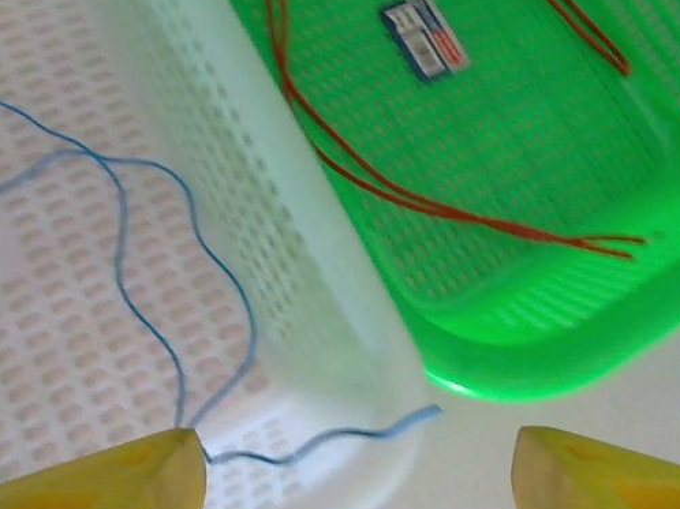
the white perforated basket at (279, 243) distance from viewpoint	20.5 cm
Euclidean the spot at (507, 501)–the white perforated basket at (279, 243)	17.2 cm
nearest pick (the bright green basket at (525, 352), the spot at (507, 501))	the bright green basket at (525, 352)
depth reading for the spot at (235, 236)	24.9 cm
